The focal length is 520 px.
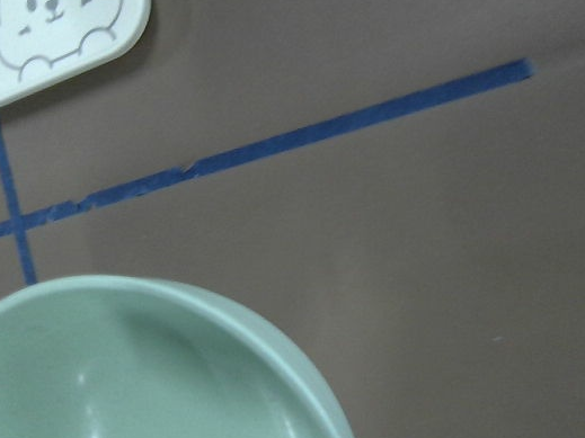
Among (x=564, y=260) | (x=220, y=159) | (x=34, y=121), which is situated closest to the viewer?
(x=564, y=260)

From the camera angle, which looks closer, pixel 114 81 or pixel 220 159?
pixel 220 159

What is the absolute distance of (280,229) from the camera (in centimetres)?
28.4

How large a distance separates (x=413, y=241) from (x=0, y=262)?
0.899ft

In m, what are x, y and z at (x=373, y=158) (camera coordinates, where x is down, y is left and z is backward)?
(-0.031, -0.041, -0.264)

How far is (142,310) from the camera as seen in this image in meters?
0.189

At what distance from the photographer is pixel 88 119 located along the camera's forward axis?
327mm

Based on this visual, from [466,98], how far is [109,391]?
0.657ft

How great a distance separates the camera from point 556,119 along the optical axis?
0.765ft

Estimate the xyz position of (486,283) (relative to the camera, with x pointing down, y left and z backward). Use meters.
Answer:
(0.031, -0.093, -0.246)

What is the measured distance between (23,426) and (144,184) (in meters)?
0.157

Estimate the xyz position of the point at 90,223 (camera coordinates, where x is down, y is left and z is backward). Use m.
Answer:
(0.003, 0.125, -0.329)

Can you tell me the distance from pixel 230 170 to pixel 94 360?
0.133 m

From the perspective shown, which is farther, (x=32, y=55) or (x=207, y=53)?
(x=32, y=55)

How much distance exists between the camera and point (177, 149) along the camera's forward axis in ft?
1.001

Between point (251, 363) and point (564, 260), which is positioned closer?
point (251, 363)

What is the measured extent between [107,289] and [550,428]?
0.676 ft

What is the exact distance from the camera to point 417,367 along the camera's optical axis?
259 millimetres

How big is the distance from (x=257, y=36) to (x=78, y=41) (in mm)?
118

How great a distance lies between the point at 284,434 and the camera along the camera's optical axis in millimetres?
190

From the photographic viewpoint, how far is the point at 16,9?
34.3 cm

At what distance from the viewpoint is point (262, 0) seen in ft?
0.929

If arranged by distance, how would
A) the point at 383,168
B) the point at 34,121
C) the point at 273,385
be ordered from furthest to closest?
1. the point at 34,121
2. the point at 383,168
3. the point at 273,385
